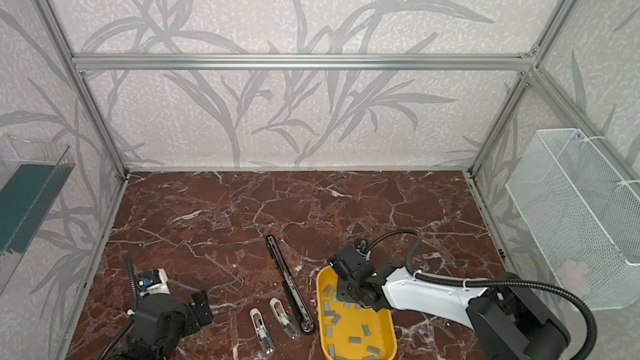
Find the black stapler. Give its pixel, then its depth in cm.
(295, 299), 91.7 cm
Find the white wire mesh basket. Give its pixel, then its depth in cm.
(599, 258), 77.4 cm
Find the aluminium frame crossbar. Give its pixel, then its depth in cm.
(79, 61), 95.1 cm
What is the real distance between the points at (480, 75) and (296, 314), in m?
0.817
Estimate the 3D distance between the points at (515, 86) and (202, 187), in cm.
96.1
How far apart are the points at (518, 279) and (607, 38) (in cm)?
64.0
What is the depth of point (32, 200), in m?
0.667
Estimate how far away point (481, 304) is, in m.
0.484
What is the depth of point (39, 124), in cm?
87.1
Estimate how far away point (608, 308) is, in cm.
72.3
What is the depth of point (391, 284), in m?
0.642
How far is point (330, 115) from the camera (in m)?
1.132
